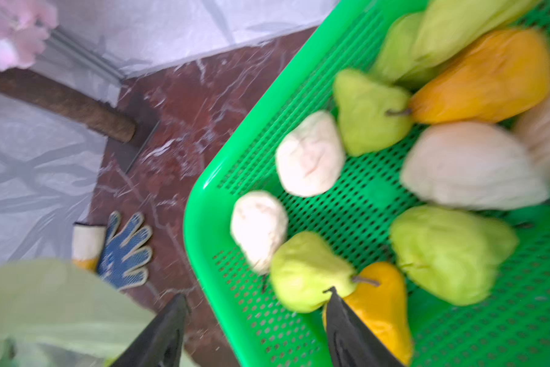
Prompt: Give the lateral move that would center the gripper on the green pear at pixel <306, 270>.
Response: It's 4.8 centimeters right.

Prompt: side-to-side offset of the blue-dotted glove from fingertips
Response: 26.2 centimeters left, more or less.

Prompt: Tell me how much farther the gripper must advance to line up with the green pear at pixel <306, 270>.
Response: 7.5 centimeters.

